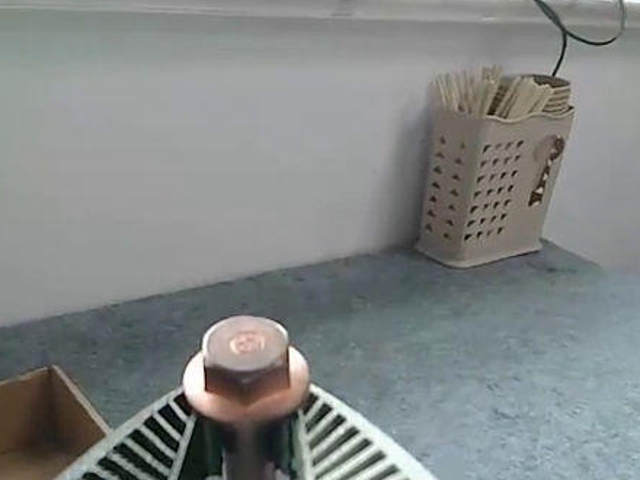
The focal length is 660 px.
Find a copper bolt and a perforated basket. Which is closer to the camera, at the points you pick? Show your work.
Copper bolt: at (248, 380), depth ≈ 11.4 cm
Perforated basket: at (493, 169), depth ≈ 64.4 cm
Compare the depths: 11.4 < 64.4
Closer: copper bolt
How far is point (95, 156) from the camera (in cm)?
49.2
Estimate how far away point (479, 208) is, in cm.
66.0
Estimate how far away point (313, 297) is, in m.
0.61
